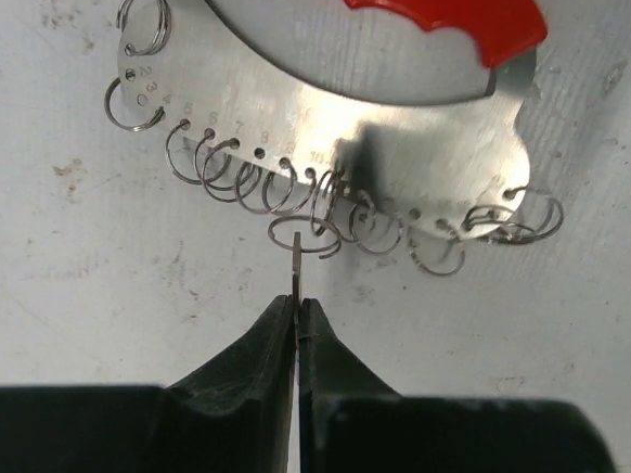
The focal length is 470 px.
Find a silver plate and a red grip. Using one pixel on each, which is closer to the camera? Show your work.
Silver plate: at (434, 157), depth ≈ 16.3 cm
Red grip: at (494, 13), depth ≈ 14.1 cm
Depths: 14.1 < 16.3
Closer: red grip
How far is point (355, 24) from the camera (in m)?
0.155
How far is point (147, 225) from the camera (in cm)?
20.4
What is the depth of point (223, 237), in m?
0.198
